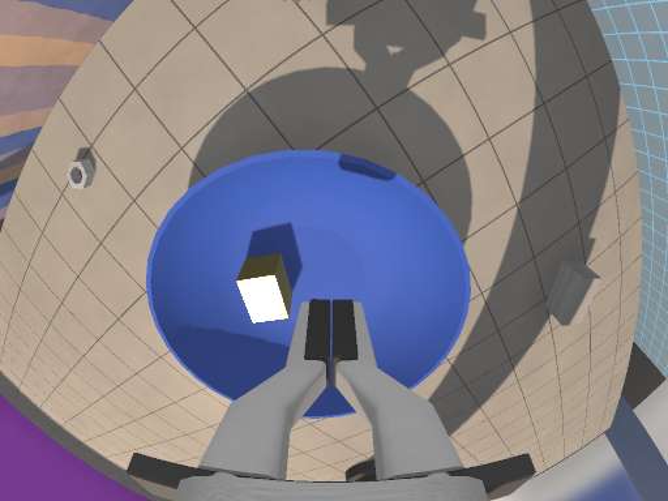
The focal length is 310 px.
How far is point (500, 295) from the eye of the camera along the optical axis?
0.224m

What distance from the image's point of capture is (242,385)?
199 mm

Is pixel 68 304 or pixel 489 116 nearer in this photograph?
pixel 489 116

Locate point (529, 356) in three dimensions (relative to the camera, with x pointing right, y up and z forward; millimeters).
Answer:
(205, -112, 264)

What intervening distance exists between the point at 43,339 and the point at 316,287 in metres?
0.345

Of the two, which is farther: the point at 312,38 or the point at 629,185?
the point at 629,185

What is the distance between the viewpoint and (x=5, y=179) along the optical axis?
423 millimetres

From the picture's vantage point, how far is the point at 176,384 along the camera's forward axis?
0.850ft

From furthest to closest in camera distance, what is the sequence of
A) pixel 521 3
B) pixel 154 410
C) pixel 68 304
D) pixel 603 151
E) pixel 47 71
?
1. pixel 47 71
2. pixel 154 410
3. pixel 68 304
4. pixel 603 151
5. pixel 521 3

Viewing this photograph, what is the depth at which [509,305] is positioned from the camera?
22.9 cm

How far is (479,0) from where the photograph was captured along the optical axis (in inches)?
5.01

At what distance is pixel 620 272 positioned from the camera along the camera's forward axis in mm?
224

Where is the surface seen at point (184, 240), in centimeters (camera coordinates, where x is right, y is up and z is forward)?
(-8.3, 0.5, 15.6)

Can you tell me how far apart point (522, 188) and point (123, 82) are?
0.275 meters

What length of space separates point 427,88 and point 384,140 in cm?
4.1

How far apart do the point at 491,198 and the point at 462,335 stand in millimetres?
121

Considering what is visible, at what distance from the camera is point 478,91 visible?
0.155 m
